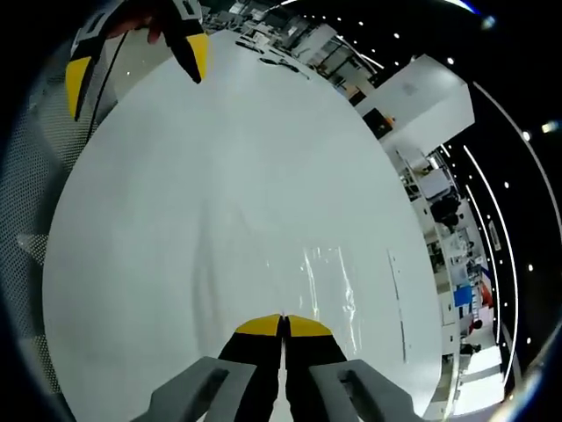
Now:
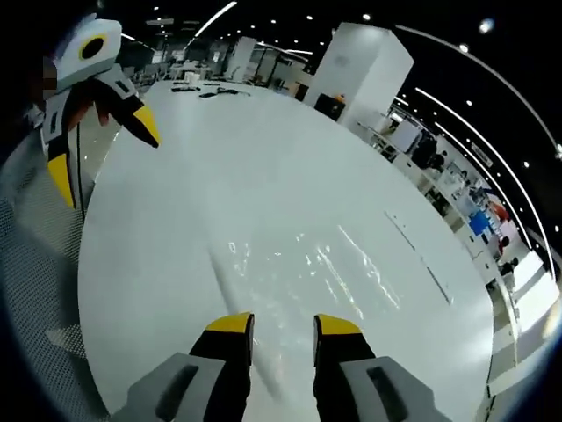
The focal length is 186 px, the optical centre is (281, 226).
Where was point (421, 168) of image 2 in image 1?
[435, 220]
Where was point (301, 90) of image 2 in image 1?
[357, 97]
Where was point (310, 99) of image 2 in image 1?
[362, 109]
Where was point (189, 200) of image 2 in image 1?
[205, 161]
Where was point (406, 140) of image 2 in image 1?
[433, 188]
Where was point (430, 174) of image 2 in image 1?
[440, 230]
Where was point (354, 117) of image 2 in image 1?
[395, 144]
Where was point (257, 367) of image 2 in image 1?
hidden
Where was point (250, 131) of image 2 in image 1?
[296, 114]
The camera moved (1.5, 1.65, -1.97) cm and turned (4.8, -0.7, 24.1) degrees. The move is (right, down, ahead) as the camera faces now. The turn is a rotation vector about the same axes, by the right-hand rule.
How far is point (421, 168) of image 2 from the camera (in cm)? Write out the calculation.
Match in image 1: (435, 220)
Lens distortion: too large to triangulate
Depth by eye ≈ 175.0 cm
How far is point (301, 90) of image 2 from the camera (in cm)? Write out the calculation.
Match in image 1: (357, 97)
Lens distortion: too large to triangulate
Depth by eye ≈ 257.5 cm
